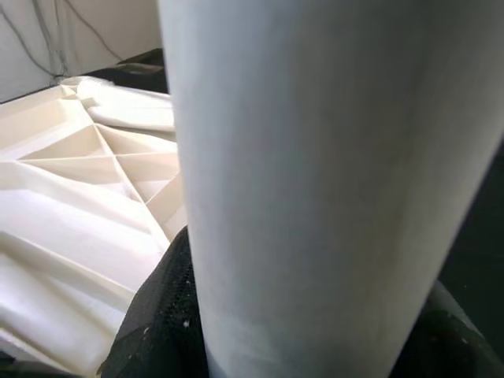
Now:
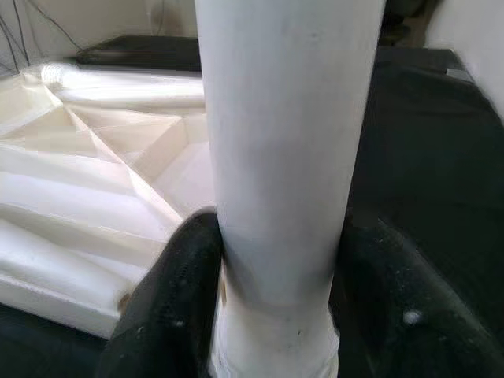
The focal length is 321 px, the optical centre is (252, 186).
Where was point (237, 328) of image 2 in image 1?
out of view
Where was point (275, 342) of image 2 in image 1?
out of view
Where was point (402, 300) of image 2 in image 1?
on the gripper
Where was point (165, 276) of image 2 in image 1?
on the gripper
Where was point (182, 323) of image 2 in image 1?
on the gripper
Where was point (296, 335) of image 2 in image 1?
out of view
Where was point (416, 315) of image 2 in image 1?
on the gripper
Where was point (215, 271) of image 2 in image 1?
on the gripper
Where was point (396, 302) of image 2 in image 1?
on the gripper
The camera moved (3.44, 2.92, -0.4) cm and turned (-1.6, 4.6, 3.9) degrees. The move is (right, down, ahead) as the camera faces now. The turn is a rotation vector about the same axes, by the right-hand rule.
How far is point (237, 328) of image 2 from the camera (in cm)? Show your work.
In image 1: out of view, so can't triangulate
Estimated depth ≈ 9.8 cm
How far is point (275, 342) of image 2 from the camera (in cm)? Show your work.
In image 1: out of view, so can't triangulate
Estimated depth ≈ 9.4 cm
